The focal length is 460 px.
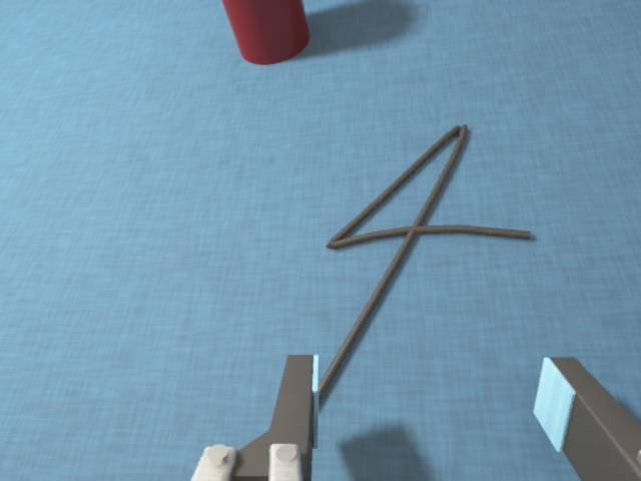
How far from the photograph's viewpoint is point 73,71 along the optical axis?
32.3 cm

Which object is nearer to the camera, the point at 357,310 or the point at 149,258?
the point at 357,310

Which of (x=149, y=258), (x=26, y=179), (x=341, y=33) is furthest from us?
(x=341, y=33)

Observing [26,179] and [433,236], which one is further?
[26,179]

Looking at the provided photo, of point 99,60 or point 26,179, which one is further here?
point 99,60

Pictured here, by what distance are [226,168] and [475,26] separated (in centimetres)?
16.8

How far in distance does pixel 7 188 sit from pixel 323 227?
0.191 meters

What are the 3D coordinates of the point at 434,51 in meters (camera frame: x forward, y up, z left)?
(0.264, 0.108, -0.065)

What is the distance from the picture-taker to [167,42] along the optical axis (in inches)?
12.68

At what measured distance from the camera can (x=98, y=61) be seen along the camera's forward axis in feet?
1.065

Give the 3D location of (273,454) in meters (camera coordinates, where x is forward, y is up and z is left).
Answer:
(0.101, -0.047, 0.010)

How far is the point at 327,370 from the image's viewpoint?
17.2 cm

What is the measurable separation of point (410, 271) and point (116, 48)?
27.5 cm

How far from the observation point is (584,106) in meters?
0.221

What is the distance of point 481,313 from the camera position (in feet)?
0.569

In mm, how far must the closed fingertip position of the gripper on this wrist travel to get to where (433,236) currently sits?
71

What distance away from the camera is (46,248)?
0.233 meters

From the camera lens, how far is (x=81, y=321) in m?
0.204

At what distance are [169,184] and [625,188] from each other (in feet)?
0.697

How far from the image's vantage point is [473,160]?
8.45 inches

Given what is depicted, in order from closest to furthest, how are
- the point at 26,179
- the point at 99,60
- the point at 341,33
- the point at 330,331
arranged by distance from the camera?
1. the point at 330,331
2. the point at 26,179
3. the point at 341,33
4. the point at 99,60

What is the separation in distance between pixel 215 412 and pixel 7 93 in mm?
289

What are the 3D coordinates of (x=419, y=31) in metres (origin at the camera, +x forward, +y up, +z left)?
(0.277, 0.126, -0.059)

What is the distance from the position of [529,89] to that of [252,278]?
0.550 feet

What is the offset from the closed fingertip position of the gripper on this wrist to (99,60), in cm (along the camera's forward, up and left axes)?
(18.1, 17.2, 19.0)
